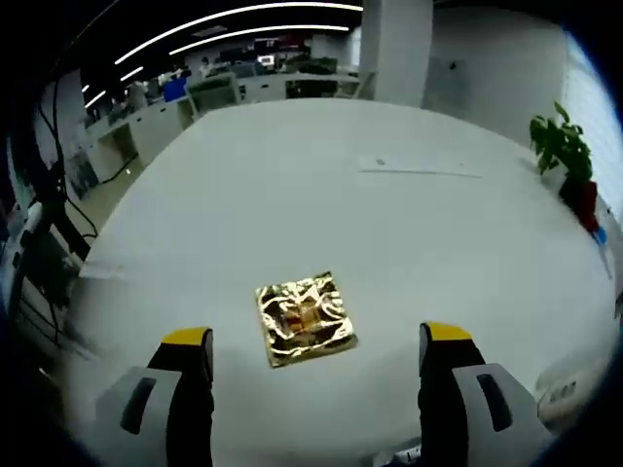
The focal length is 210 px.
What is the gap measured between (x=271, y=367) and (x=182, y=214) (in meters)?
0.21

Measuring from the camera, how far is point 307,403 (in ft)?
0.33

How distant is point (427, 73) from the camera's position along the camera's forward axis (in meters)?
2.27

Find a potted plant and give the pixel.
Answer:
(565,156)

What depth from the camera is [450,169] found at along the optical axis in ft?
1.04

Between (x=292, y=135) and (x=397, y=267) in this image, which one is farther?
(x=292, y=135)

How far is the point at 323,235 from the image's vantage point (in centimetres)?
20.3

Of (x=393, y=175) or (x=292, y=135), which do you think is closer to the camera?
(x=393, y=175)

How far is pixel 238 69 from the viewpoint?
2916mm

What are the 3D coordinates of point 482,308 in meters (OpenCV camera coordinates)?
(0.159, 0.073, 0.138)

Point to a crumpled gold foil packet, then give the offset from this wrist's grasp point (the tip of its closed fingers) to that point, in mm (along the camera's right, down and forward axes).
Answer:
(304, 318), offset (-6, 14, 20)

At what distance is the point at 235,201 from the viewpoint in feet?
0.79

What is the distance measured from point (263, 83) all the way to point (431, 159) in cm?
194.4

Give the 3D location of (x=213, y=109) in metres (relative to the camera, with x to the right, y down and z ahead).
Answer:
(-0.828, -0.994, 1.310)

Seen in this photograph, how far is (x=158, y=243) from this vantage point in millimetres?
193

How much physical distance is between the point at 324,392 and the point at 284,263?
0.11 metres

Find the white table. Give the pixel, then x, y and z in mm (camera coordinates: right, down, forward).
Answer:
[389,224], at (81, -8, 215)

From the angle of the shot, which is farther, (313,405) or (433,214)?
(433,214)

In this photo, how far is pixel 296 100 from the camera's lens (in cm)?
68.2

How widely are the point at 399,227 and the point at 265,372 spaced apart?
0.618 ft
